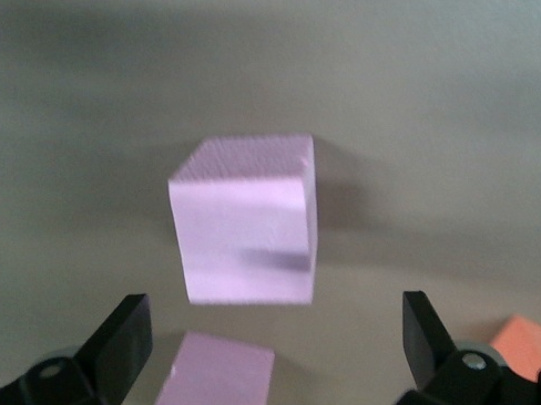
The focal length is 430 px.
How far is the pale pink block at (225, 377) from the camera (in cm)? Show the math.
Actual span: about 6.4 cm
Edge pixels: (171, 368), (269, 385)
Span in the image = sqrt((269 - 171)^2 + (385 - 368)^2) = 99 px
Depth = focal length * actual span / span in the image = 430 * 6.4 / 99 = 27.8 cm
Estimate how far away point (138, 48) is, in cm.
22.5
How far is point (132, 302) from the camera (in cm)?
13.9
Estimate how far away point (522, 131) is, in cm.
22.3
